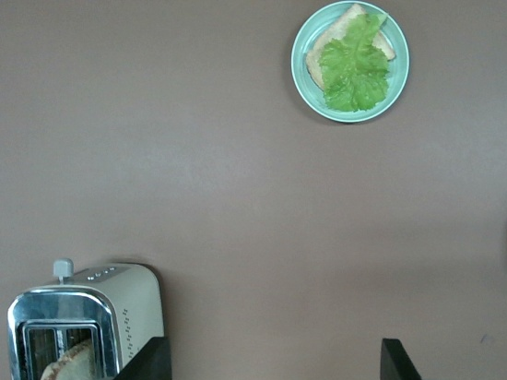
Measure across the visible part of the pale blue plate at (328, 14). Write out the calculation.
Actual size ≈ 19.9 cm
Edge pixels: (291, 61), (408, 61)
Size in the image = 408 - 291 = 117 px
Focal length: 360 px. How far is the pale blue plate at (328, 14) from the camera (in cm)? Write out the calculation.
Distance from the camera = focal length · actual size / size in the image = 360 · 19.9 / 117 = 61.2 cm
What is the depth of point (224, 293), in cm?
66.0
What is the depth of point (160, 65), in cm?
62.2
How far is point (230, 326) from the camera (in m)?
0.666
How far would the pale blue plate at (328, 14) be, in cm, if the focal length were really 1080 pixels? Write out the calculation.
Distance from the camera = focal length · actual size / size in the image = 1080 · 19.9 / 117 = 183.7 cm
